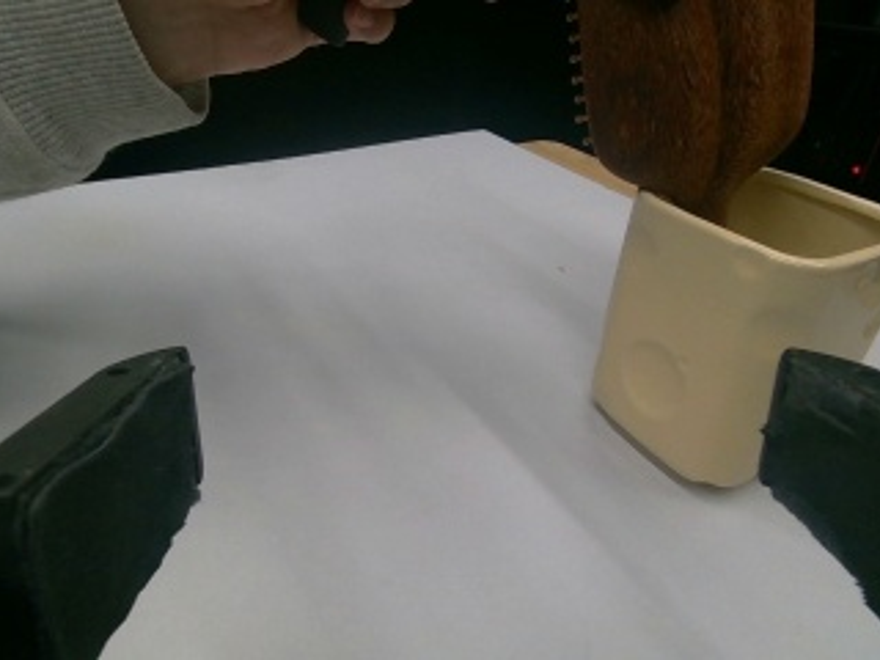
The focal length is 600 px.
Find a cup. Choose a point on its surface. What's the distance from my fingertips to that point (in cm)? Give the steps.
Where the fingertips would meet: pixel (475, 364), depth: about 11.2 cm
Cup: pixel (741, 331), depth: about 20.3 cm
Ahead = object depth - fingertip depth = 20.3 - 11.2 = 9.1 cm
Right of the fingertips: about 9.8 cm
Down from the fingertips: about -0.6 cm
Distance = sqrt(ahead^2 + right^2 + down^2) = sqrt(9.1^2 + 9.8^2 + (-0.6)^2) = 13.4 cm
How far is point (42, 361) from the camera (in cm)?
30.9
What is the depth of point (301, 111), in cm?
81.1
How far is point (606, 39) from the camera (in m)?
0.21
